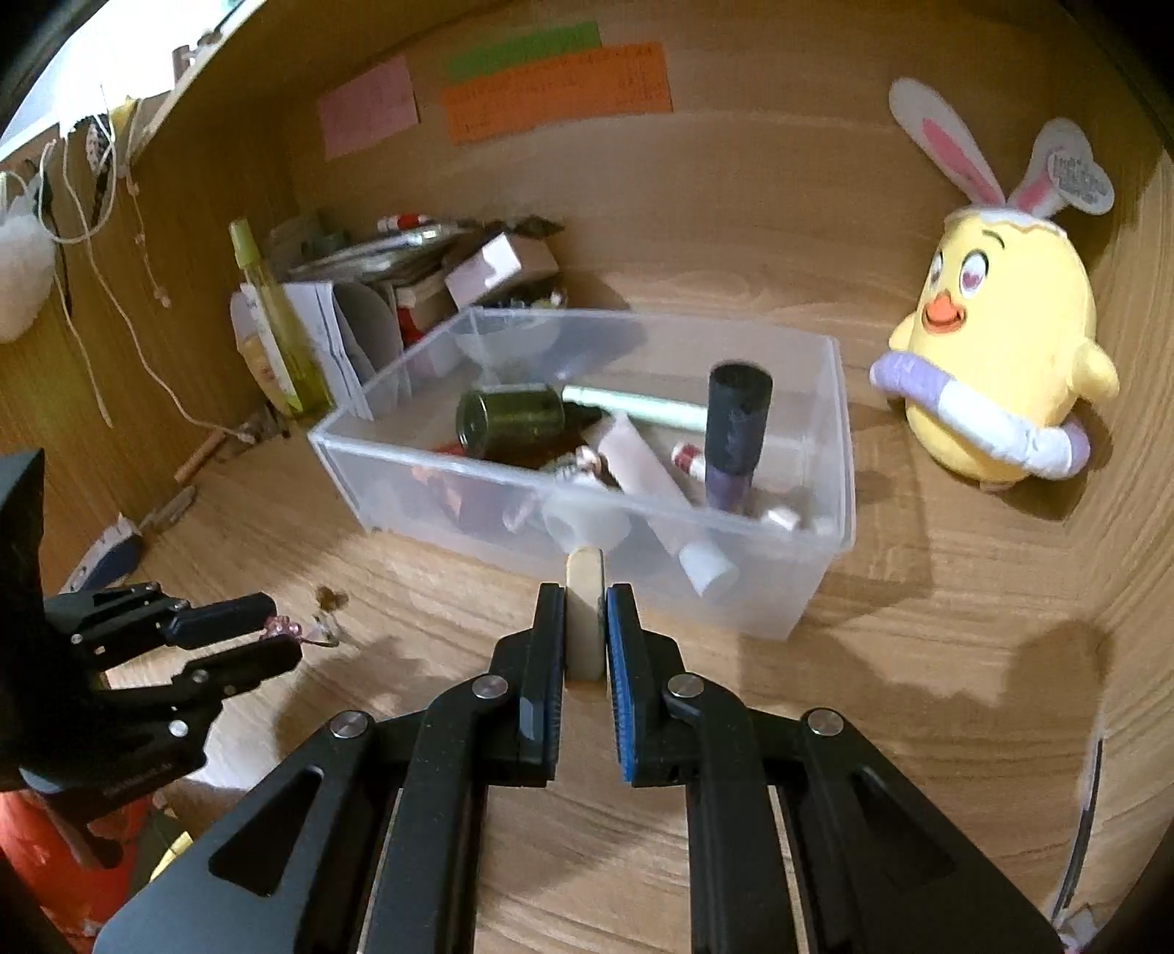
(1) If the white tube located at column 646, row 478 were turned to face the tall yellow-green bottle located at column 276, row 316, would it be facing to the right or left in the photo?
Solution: left
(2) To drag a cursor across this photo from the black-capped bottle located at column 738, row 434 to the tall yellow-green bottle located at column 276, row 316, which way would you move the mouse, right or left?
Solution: left
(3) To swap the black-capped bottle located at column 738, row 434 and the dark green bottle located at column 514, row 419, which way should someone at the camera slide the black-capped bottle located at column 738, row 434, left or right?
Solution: left
